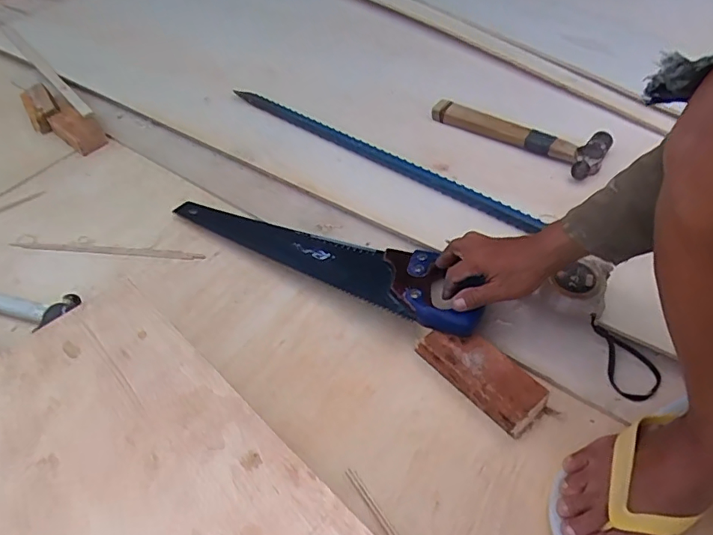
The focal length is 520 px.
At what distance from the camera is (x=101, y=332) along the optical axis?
0.54 meters

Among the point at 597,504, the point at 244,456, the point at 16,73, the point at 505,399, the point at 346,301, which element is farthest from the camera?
the point at 16,73

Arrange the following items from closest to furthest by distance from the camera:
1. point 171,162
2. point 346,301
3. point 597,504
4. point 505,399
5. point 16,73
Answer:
point 597,504 → point 505,399 → point 346,301 → point 171,162 → point 16,73

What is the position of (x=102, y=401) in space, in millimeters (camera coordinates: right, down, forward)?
(-240, 127, 492)

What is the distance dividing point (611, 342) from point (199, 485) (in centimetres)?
48.9

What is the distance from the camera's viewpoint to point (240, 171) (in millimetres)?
885

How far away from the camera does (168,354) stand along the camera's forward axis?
0.53 metres

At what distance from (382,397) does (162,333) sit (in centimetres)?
26.3

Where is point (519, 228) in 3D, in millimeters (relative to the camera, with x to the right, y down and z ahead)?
(239, -58, 763)

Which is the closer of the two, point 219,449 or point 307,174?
point 219,449

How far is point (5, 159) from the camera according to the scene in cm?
98.3

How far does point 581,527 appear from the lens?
49.5 cm

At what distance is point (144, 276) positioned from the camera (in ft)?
2.54

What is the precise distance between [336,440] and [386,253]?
0.28 m

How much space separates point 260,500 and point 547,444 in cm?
32.5

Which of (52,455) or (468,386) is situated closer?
(52,455)

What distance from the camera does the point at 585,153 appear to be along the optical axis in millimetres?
841

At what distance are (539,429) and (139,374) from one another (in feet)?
1.43

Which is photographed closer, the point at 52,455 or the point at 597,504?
the point at 52,455

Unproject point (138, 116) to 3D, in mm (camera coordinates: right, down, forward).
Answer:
(-406, -281, 966)

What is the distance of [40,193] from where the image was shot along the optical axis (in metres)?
0.90

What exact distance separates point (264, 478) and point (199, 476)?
0.06 metres

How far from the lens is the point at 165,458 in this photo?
45.5cm
